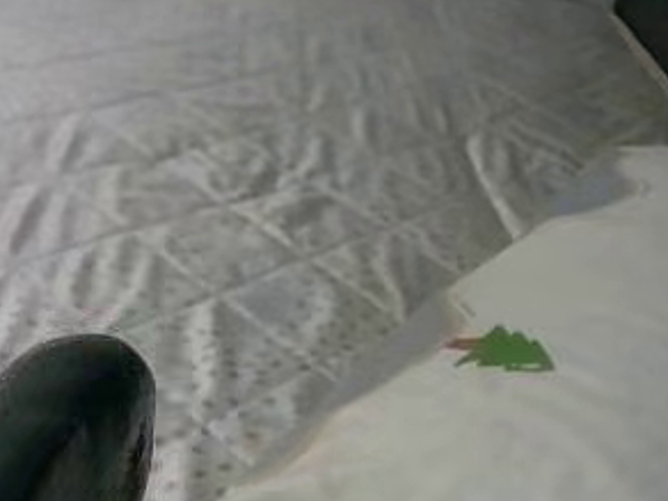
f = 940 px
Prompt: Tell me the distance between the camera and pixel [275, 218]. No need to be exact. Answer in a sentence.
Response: The camera is separated from pixel [275, 218] by 79 cm.

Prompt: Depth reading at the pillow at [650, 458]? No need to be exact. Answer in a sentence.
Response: The depth at the pillow at [650, 458] is 39 cm.

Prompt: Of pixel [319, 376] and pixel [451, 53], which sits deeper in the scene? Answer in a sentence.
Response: Given pixel [319, 376] and pixel [451, 53], the farther one from the lens is pixel [451, 53].

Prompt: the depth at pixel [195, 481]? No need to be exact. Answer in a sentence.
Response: From the lens, pixel [195, 481] is about 54 cm away.

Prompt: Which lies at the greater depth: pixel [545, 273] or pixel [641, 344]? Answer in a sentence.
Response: In this photo, of pixel [545, 273] and pixel [641, 344], the more distant one is pixel [545, 273].

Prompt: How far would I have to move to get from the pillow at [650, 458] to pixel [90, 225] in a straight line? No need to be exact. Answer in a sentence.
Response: The pillow at [650, 458] and pixel [90, 225] sit about 48 cm from each other.

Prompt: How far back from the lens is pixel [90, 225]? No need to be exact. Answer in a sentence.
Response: Looking through the camera, pixel [90, 225] is about 74 cm away.

